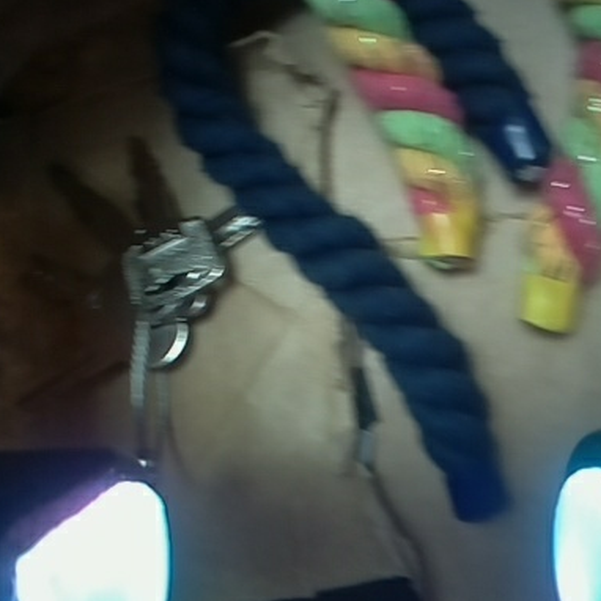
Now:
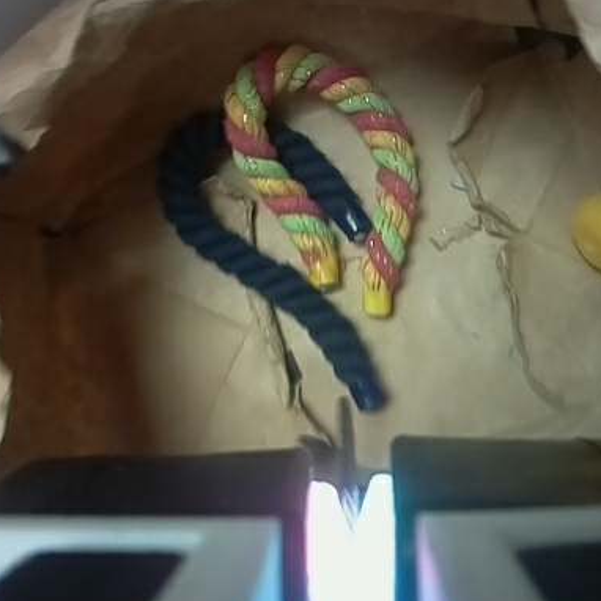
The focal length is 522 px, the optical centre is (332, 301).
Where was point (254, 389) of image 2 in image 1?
[284, 426]
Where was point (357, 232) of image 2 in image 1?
[528, 163]
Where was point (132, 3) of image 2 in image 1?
out of view
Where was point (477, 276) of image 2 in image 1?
out of view
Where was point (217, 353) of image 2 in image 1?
[231, 350]
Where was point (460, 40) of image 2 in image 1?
out of view
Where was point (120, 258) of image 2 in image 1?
[95, 165]
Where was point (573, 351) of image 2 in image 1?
out of view
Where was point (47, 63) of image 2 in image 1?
out of view
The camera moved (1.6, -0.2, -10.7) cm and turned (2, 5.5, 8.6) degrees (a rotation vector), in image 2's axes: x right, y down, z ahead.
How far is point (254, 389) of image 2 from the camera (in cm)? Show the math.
Same point in image 1: (284, 426)
Lens distortion: small
Without the rotation = (284, 426) rotated by (-2, -5.5, -8.6) degrees = (254, 457)
Parallax in y = 457 - 389 = 68 px
Pixels from centre = 457 - 301 = 156 px
Depth = (focal length × move down - pixels from centre × move ahead) / parallax = (522 × (-0.2) - 156 × (-10.7)) / 68 = (-104.4 - (-1669.2)) / 68 = 1564.8 / 68 = 23.0 cm
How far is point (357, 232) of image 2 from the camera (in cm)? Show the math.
Same point in image 1: (528, 163)
Lens distortion: small
Without the rotation = (528, 163) rotated by (-2, -5.5, -8.6) degrees = (451, 163)
Parallax in x = 451 - 357 = 94 px
Pixels from centre = 451 - 332 = 119 px
Depth = (focal length × move right - pixels from centre × move ahead) / parallax = (522 × 1.6 - 119 × (-10.7)) / 94 = (835.2 - (-1273.3)) / 94 = 2108.5 / 94 = 22.4 cm
